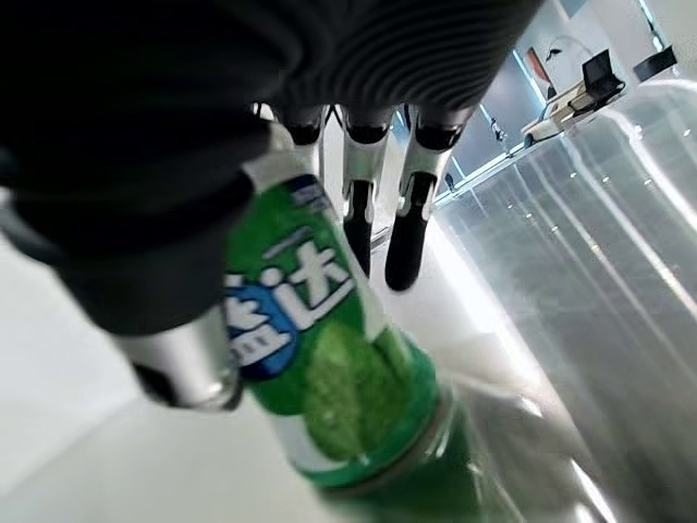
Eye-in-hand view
Pixel (371,386): less than 12 cm from camera?
1. No
2. Yes
2.
In terms of distance from the camera, does pixel (533,455) exceed pixel (353,436)?
1. Yes
2. No
1.
depth of pixel (268,227)
1. 2.4 cm
2. 8.1 cm
3. 4.4 cm
2.
Estimate the distance from the camera to pixel (354,414).
1. 5.8 cm
2. 14.6 cm
3. 23.2 cm
4. 9.2 cm
4.
Estimate the camera's range to pixel (373,477).
1. 2.2 cm
2. 4.5 cm
3. 9.5 cm
4. 20.1 cm
3.
